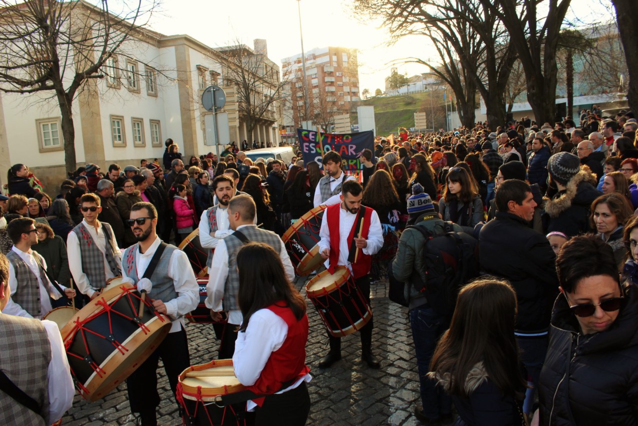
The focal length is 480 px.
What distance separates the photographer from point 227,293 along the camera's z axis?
4.16 m

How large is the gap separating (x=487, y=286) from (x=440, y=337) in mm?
1761

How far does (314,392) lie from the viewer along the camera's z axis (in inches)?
186

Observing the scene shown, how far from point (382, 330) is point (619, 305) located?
4309 mm

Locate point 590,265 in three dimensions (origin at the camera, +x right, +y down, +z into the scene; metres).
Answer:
(1.20, 0.23, 2.13)

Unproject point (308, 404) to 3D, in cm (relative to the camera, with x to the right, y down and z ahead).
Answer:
(-6, 123, 309)

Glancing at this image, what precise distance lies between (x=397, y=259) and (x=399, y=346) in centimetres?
196

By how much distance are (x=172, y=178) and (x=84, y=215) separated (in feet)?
20.3

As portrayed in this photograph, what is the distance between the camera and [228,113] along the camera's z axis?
36.8ft

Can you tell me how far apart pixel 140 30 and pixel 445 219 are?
54.3 ft

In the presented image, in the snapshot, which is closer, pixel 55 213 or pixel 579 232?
pixel 579 232

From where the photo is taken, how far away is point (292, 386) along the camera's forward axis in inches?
117

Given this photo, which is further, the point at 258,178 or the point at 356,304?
the point at 258,178

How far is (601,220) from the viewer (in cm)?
386

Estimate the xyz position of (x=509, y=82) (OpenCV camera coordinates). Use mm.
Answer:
(16911, -11563, 42719)

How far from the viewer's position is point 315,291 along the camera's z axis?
4723 millimetres

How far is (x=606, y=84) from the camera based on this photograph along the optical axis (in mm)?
29922

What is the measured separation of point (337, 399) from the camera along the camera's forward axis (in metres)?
4.57

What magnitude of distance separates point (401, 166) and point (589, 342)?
6.57 meters

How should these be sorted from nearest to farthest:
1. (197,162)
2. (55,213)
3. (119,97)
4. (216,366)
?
(216,366), (55,213), (197,162), (119,97)

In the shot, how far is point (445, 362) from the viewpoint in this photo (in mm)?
2500

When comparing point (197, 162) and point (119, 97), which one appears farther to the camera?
point (119, 97)

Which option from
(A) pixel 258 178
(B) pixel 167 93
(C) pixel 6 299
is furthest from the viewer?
(B) pixel 167 93
